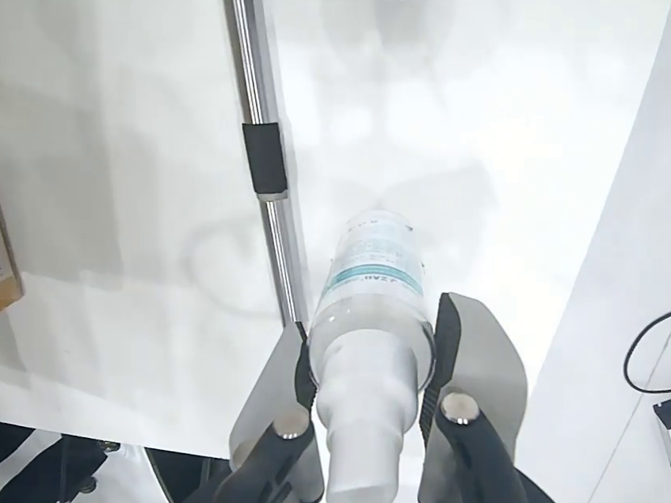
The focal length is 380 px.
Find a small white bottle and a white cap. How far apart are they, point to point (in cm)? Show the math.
Small white bottle: pixel (370, 310), depth ≈ 10.4 cm
White cap: pixel (367, 400), depth ≈ 8.5 cm
Offset across the image ≈ 1.9 cm
Depth offset = 10.4 − 8.5 = 1.9 cm
Distance = √(offset across the image² + depth offset²) = √(1.9² + 1.9²) = 2.7 cm
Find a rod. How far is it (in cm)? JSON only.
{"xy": [272, 194], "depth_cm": 20.6}
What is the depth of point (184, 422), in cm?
32.5
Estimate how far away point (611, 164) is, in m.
0.194
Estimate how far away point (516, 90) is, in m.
0.182
